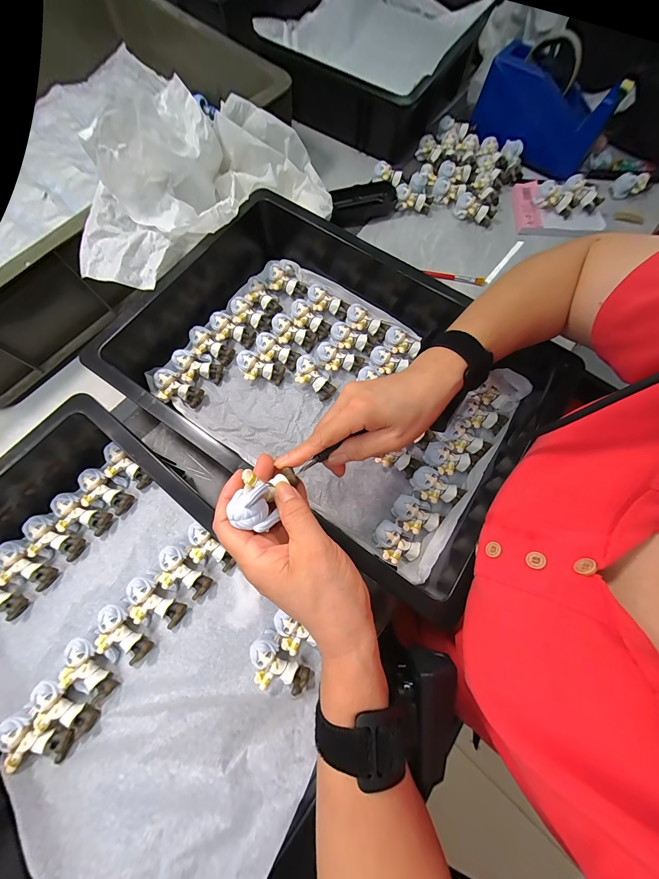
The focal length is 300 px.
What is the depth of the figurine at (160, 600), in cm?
30.5
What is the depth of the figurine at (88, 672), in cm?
29.1
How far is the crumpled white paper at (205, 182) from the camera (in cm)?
35.1
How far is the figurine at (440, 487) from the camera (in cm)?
35.1
